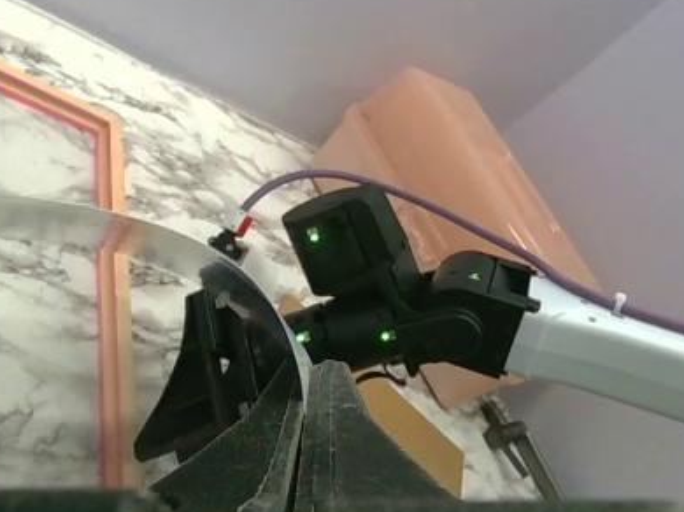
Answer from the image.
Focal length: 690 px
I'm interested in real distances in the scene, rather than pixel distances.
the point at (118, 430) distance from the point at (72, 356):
2.7 inches
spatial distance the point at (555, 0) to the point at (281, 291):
22.4 inches
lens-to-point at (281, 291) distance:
30.8 inches
